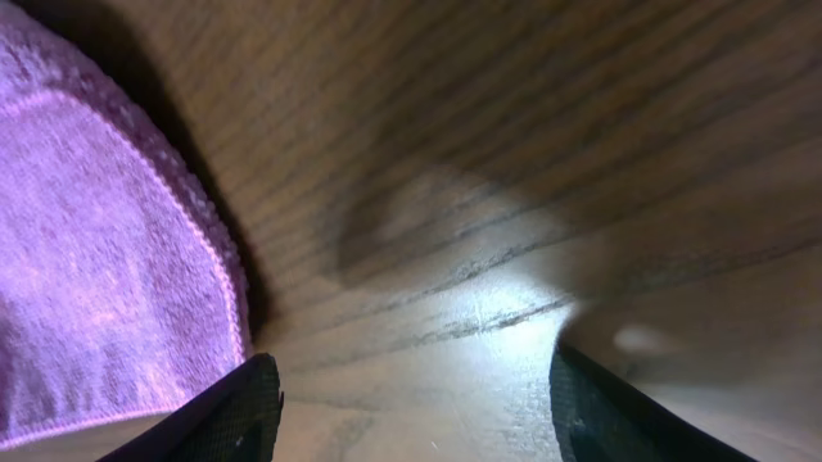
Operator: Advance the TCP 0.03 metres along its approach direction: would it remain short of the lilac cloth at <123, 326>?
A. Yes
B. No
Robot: A
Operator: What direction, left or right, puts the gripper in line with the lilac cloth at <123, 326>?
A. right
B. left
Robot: B
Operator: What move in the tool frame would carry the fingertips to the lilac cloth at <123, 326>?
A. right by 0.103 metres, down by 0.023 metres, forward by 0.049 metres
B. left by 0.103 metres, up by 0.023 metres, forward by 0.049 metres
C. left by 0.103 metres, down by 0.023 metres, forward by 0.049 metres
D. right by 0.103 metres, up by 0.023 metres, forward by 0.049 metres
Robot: C
